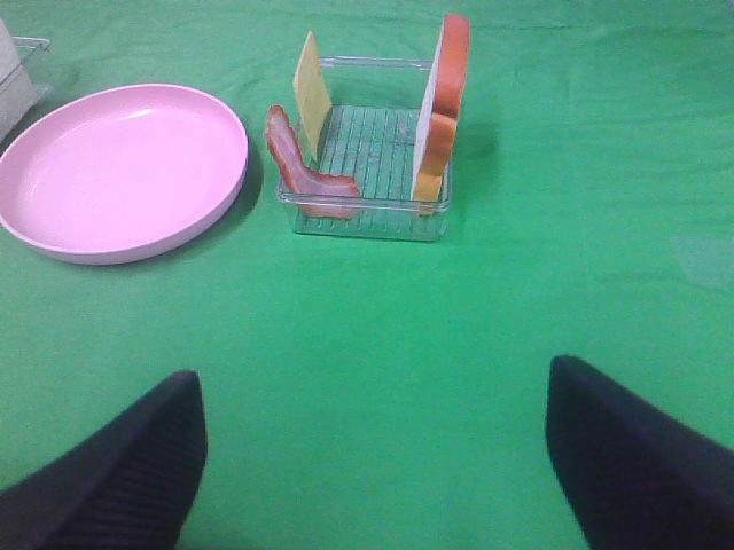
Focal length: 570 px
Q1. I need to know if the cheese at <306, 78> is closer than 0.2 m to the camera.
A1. no

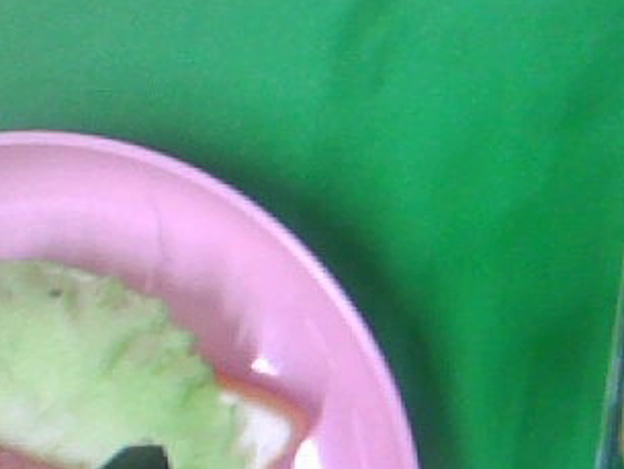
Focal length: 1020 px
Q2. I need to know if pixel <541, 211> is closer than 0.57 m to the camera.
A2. yes

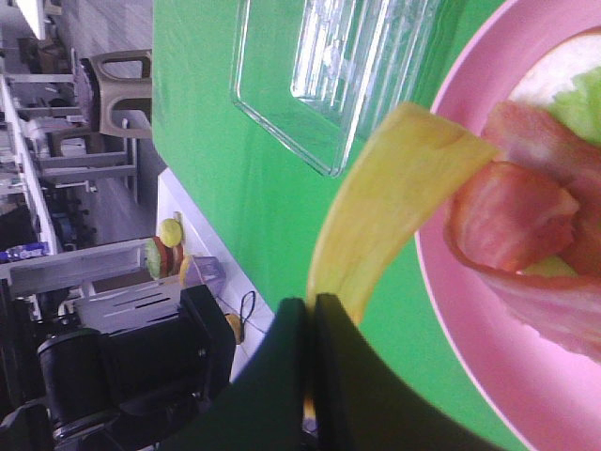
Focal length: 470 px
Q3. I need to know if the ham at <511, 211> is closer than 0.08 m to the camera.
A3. no

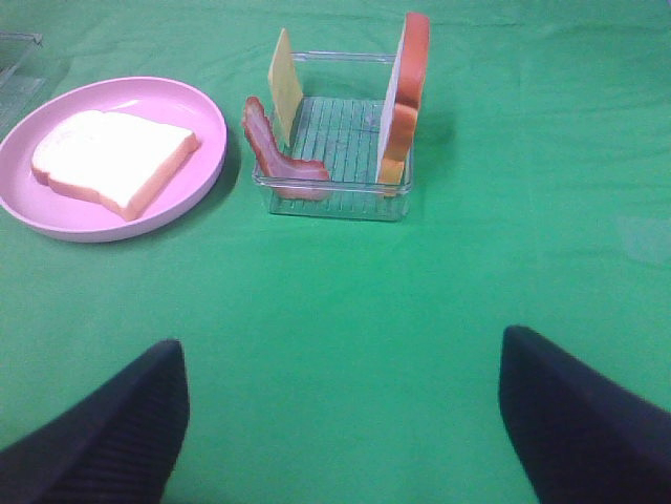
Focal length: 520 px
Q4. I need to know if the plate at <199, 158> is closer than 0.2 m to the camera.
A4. no

